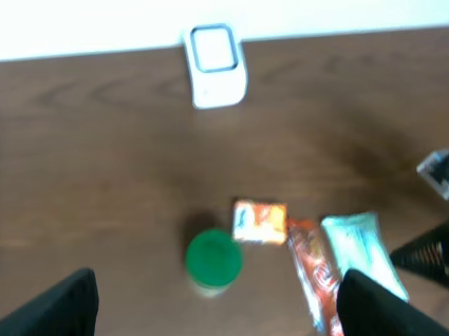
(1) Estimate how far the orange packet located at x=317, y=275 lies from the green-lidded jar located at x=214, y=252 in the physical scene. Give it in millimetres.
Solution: 162 mm
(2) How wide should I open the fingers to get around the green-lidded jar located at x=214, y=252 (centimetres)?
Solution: 6.7 cm
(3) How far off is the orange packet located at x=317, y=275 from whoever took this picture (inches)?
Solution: 18.4 in
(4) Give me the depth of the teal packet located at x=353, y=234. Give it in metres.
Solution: 0.486 m
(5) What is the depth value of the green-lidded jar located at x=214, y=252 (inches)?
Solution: 15.7 in
